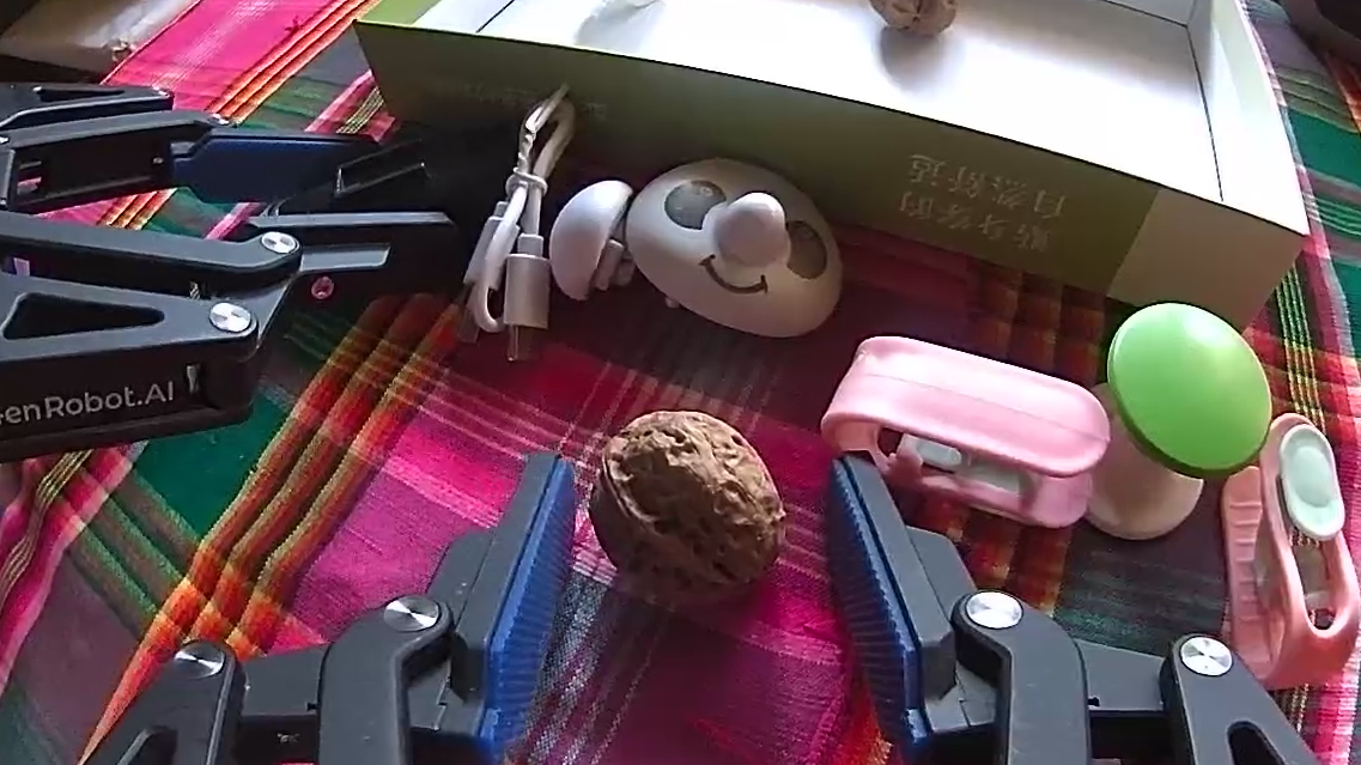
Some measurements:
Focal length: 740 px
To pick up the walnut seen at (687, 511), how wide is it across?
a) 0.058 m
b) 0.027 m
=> b) 0.027 m
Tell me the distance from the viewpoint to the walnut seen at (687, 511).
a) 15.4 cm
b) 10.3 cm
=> b) 10.3 cm
